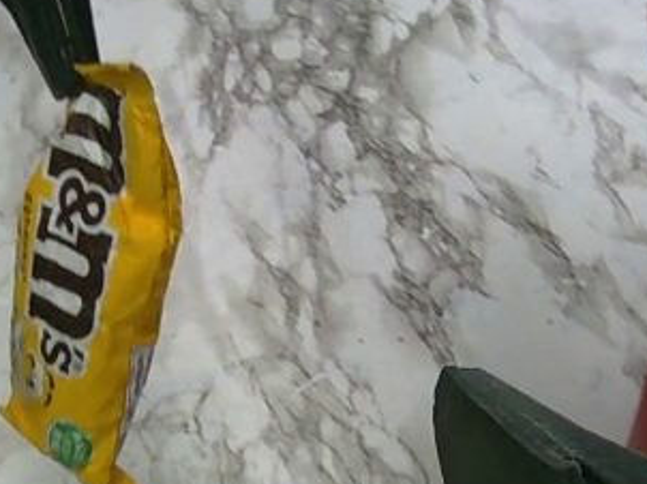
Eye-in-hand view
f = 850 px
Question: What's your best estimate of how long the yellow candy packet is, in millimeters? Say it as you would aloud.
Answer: one hundred eight millimetres

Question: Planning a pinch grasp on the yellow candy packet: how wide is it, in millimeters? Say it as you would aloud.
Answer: forty-one millimetres

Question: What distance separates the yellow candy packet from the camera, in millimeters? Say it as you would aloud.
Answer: two hundred nine millimetres

